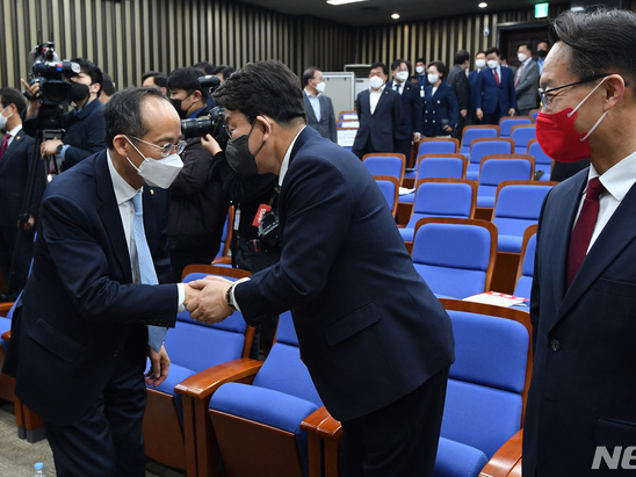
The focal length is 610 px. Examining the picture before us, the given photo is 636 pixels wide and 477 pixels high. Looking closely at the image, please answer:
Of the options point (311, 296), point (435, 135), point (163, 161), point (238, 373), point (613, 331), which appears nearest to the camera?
point (613, 331)

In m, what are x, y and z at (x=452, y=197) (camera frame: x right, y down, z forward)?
(0.90, -0.27, 4.02)

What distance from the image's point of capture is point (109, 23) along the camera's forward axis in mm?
9126

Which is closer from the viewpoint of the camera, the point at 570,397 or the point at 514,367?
the point at 570,397

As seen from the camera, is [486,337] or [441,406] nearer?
[441,406]

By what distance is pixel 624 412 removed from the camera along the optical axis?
3.19 ft

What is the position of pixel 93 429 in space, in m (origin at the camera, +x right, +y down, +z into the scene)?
(-0.59, 0.50, 1.63)

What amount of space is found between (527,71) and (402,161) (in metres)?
4.00

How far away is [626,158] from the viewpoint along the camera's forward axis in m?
1.03

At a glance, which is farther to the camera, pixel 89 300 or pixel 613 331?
pixel 89 300

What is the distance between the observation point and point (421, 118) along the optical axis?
25.3 ft

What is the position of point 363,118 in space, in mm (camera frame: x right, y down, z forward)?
(532, -1384, 6981)

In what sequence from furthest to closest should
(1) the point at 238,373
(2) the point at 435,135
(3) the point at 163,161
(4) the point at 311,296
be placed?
1. (2) the point at 435,135
2. (1) the point at 238,373
3. (3) the point at 163,161
4. (4) the point at 311,296

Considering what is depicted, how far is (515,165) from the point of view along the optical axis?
4.77 m

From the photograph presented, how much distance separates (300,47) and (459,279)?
433 inches

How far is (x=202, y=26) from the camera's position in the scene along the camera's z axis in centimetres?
1067

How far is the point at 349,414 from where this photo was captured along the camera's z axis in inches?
54.7

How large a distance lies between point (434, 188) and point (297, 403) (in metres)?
2.44

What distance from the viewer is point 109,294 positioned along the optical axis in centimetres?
152

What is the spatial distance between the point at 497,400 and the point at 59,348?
127 cm

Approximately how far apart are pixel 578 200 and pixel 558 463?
19.2 inches

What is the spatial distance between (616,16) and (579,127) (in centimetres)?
20

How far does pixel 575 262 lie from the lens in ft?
3.57
